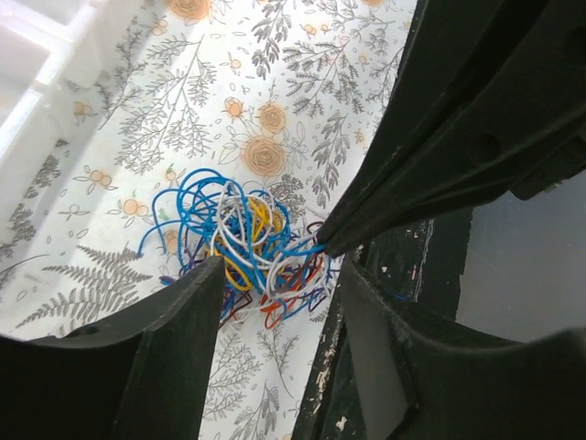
Guess how far the point at <519, 15> is from the lens.

I'd say 3.4 inches.

Tell me the distance from the viewpoint to the point at <219, 80>.

Maybe 13.5 inches.

Distance from the point at <219, 80> to the point at <206, 82>?

Estimated: 0.5 inches.

How far is the point at <226, 40> from where the picture was taken?

It's about 13.9 inches away.

Along the viewing direction, how far away is the point at <280, 57>?

Somewhere near 14.6 inches.

Distance of the point at <144, 291> from the lens?

The depth is 11.3 inches.

